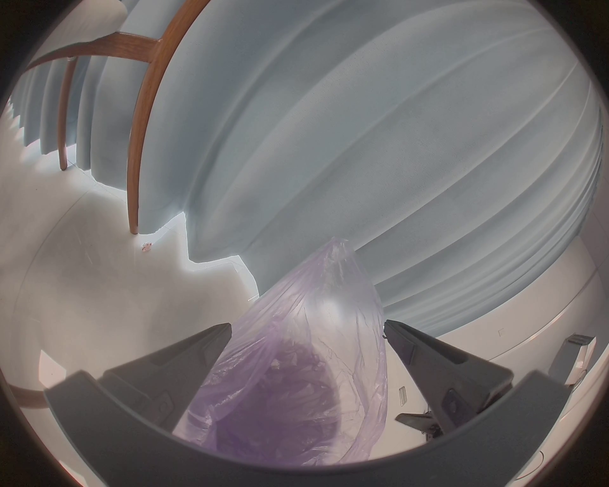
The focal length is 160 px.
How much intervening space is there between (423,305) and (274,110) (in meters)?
0.919

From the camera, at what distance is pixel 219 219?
0.879ft

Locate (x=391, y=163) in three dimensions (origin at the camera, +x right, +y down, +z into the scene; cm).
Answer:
(13.2, -12.1, 21.5)

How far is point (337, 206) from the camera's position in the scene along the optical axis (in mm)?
270

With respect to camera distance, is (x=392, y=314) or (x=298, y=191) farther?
(x=392, y=314)

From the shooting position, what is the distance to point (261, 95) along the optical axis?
6.36 inches

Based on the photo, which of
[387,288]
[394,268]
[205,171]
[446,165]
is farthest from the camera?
[387,288]

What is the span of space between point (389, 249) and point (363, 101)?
0.300 m

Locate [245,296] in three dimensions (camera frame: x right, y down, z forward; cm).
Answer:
(-16.9, 15.2, 44.5)

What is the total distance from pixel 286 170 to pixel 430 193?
0.720 feet

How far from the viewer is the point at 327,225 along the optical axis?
28.6 cm

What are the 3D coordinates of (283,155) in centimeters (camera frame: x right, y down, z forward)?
(-2.8, -11.8, 20.4)

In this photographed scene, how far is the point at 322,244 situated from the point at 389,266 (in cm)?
18.7

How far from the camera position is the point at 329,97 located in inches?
5.52

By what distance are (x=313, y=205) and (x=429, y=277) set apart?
1.417ft

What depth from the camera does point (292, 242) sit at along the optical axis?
328mm

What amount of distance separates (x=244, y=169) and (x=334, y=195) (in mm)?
149

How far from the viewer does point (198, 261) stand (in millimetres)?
368

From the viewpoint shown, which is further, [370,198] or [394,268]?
[394,268]

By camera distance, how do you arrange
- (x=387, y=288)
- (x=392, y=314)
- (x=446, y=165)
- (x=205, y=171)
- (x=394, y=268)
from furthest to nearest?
(x=392, y=314) > (x=387, y=288) > (x=394, y=268) > (x=205, y=171) > (x=446, y=165)

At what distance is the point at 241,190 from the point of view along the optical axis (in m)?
0.230

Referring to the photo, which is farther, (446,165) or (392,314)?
(392,314)

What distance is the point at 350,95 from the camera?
14.6cm
